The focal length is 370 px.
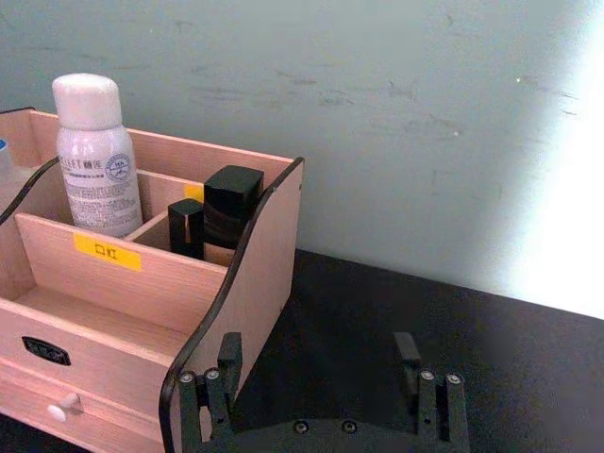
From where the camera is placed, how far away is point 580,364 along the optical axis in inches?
12.26

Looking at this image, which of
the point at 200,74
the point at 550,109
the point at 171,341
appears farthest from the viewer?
the point at 200,74

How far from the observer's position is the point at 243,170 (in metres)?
0.24

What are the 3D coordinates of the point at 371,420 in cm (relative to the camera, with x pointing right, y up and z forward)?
(4.9, -13.2, 25.1)

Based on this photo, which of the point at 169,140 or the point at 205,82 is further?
the point at 205,82

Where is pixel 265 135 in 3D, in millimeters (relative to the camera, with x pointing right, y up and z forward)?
(-36, 97, 393)

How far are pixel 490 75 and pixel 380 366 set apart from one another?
0.846 feet

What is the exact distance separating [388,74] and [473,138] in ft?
0.32

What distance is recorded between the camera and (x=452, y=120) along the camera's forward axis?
1.102 feet

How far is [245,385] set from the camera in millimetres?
266

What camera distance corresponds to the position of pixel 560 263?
14.46 inches

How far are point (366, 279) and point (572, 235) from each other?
0.656ft

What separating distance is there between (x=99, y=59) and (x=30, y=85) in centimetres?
11.5

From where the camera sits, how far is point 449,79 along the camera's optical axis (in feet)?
1.05

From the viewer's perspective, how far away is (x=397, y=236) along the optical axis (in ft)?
1.32

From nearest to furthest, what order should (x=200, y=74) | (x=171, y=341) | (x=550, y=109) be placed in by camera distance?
1. (x=171, y=341)
2. (x=550, y=109)
3. (x=200, y=74)

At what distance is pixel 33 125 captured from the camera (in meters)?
0.35

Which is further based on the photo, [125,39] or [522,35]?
[125,39]

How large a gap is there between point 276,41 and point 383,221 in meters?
0.21

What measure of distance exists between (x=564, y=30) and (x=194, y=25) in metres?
0.32

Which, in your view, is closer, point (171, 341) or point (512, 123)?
point (171, 341)

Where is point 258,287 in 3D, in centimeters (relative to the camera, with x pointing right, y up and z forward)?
(-2.8, -4.1, 25.1)

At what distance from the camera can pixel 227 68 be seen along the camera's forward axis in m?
0.37
